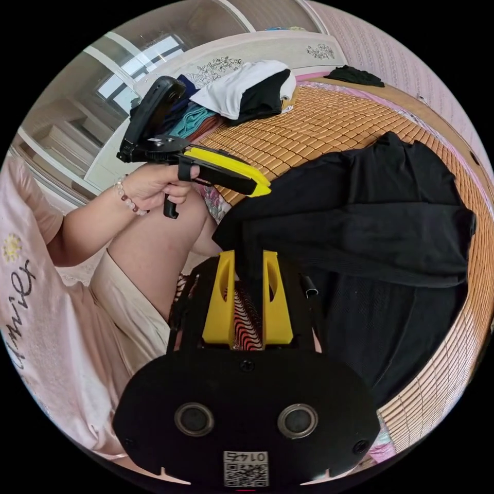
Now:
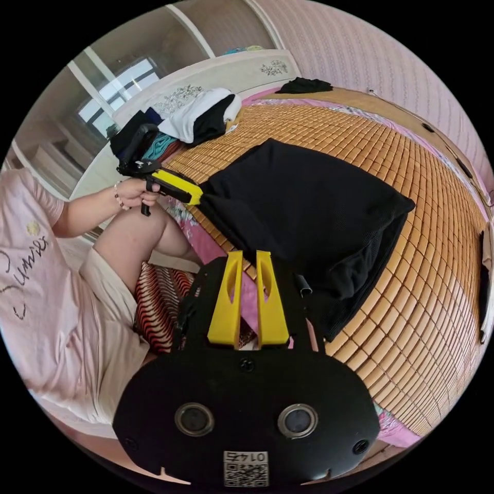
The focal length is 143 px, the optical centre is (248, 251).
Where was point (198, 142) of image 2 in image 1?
[243, 120]
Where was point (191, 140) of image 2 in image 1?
[235, 116]
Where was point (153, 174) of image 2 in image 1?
moved
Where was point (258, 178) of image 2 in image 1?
[355, 197]
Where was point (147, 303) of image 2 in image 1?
hidden
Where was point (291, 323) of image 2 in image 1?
on the gripper
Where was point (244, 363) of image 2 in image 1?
on the gripper
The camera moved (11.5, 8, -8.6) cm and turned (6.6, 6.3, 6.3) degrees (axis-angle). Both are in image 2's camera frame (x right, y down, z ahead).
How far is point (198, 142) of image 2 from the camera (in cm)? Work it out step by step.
Match in image 1: (243, 120)
Lens distortion: too large to triangulate
Depth by eye: about 53.5 cm
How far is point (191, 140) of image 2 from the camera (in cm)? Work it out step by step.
Match in image 1: (235, 116)
Lens distortion: too large to triangulate
Depth by eye: about 49.4 cm
